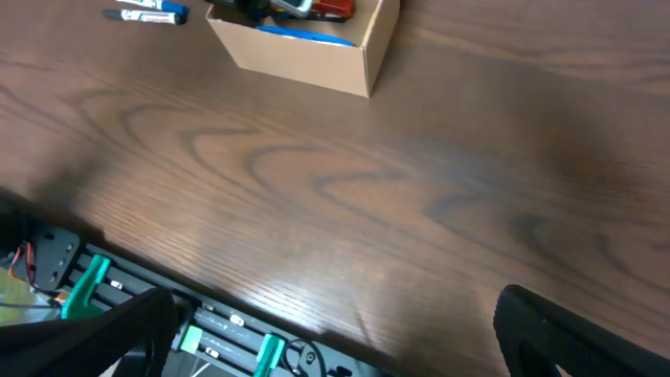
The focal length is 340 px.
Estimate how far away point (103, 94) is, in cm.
49.8
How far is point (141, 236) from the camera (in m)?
0.427
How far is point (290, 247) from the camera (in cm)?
39.6
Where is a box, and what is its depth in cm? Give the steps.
Location: (331, 66)
Edge pixels: (227, 48), (385, 48)
Size in pixels = 385 − 227 = 158 px
Actual size ≈ 19.7 cm
Depth = focal length × actual size / size in pixels = 340 × 19.7 / 158 = 42.4 cm
